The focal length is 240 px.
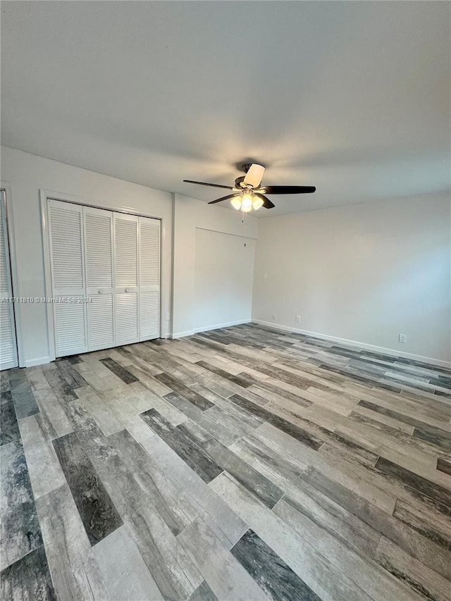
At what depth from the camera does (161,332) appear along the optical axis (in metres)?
4.27

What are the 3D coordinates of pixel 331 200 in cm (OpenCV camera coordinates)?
(178, -168, 395)

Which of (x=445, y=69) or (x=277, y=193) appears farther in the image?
(x=277, y=193)

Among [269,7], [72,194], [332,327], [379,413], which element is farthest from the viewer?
[332,327]

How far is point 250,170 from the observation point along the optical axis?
246 centimetres

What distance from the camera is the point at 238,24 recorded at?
1.15 meters

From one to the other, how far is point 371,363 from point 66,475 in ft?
12.5

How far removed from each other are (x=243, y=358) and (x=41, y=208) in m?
3.24

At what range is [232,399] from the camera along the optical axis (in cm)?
241

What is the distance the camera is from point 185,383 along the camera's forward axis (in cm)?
266

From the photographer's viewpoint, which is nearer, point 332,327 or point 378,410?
point 378,410

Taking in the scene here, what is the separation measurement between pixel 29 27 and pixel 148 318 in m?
3.34

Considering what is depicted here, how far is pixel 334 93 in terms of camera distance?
1.56 meters

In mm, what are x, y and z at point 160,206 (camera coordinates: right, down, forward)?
(-1068, -1536, 3852)

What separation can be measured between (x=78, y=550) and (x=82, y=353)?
8.82ft

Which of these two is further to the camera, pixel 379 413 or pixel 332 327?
pixel 332 327

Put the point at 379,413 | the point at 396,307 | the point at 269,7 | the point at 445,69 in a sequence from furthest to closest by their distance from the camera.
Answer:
the point at 396,307 > the point at 379,413 > the point at 445,69 > the point at 269,7

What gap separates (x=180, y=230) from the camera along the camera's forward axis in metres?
4.08

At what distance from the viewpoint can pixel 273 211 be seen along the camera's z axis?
15.5 feet

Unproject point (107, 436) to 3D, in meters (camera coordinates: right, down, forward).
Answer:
(-0.92, 1.06, 1.83)

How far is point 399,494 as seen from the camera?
1.47 meters

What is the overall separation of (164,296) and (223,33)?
11.2 ft

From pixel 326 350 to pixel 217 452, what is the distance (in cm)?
295
